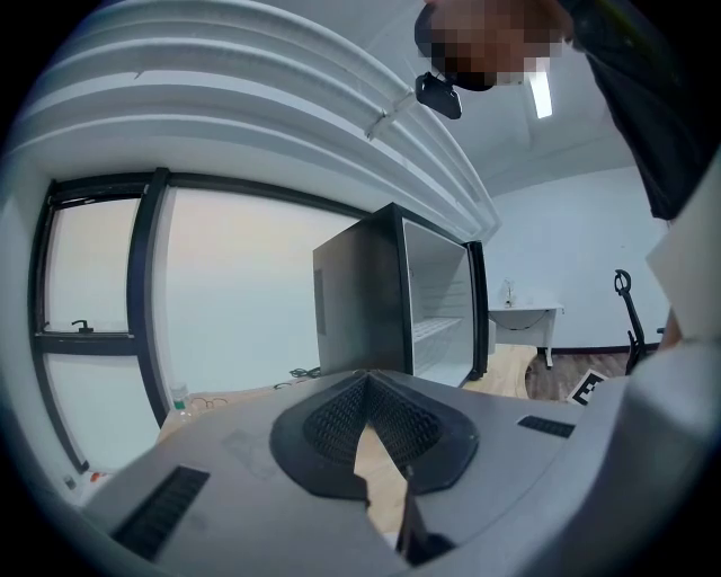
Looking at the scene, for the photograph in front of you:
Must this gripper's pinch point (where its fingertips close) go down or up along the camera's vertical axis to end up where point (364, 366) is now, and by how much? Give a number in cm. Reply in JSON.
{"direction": "down", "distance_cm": 11.3}

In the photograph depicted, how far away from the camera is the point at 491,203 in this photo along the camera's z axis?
5.157ft

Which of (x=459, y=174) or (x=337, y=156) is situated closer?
(x=337, y=156)

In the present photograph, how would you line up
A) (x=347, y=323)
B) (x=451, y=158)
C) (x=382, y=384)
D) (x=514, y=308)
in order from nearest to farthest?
(x=382, y=384) < (x=347, y=323) < (x=451, y=158) < (x=514, y=308)

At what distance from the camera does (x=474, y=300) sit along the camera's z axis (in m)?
0.524

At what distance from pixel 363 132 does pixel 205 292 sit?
1.211 metres

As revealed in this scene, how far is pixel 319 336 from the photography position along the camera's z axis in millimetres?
510

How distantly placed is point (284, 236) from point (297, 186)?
0.332 meters

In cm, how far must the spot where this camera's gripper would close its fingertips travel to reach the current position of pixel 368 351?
22.9

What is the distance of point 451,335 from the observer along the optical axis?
1.859 ft

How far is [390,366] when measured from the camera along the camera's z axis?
0.932 ft

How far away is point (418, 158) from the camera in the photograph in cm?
98.8

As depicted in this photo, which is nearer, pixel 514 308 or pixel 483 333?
pixel 483 333

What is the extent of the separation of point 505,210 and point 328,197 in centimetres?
273.0

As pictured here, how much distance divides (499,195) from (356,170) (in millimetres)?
2644

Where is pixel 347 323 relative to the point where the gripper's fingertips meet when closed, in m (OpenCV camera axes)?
(-0.045, 0.029, 0.273)

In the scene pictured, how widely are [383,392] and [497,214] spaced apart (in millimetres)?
2715

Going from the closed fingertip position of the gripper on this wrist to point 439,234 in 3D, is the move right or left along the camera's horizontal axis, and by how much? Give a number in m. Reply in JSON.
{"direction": "right", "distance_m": 0.177}

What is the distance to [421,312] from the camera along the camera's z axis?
65.8cm

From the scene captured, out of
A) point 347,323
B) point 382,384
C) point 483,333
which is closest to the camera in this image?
point 382,384

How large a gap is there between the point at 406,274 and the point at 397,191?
1223 mm

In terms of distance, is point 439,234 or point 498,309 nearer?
point 439,234

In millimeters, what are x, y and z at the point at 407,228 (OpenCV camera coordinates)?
(86, -119, 320)

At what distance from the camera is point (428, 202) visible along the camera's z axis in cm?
154.5

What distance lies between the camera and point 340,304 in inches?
15.95

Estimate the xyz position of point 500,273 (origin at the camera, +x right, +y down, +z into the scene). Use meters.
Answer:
(2.071, -0.226, 2.170)

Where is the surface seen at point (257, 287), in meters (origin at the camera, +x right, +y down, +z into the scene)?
(-0.587, -0.001, 0.851)
